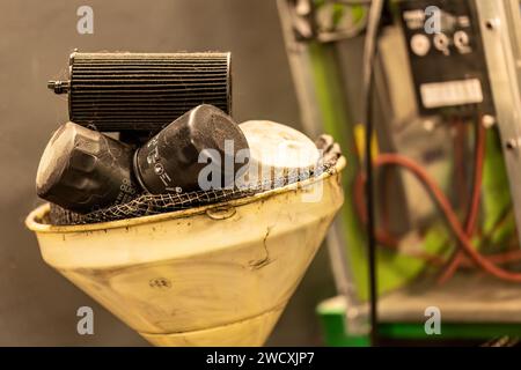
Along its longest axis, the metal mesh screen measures 236mm.
